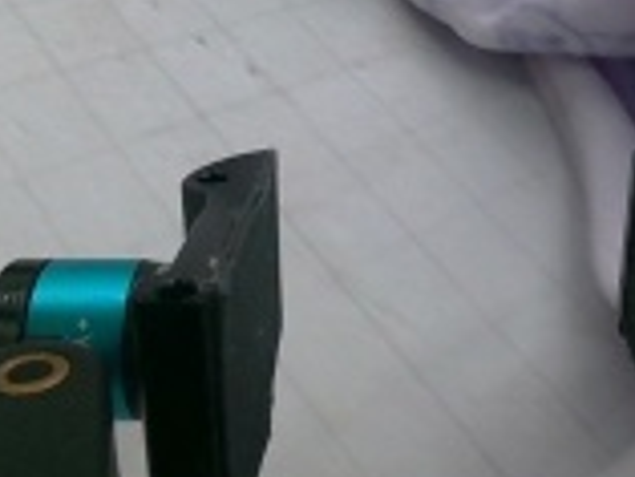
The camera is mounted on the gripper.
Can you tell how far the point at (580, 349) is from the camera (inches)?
About 6.6 in from the camera.
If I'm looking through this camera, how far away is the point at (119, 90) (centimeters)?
Around 18.6 cm.
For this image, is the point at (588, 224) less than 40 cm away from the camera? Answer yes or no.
Yes
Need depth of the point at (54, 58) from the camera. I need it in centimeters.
It's 18.9 cm away.
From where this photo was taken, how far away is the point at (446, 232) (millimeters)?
I'd say 181 mm.
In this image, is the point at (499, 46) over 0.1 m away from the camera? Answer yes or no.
Yes
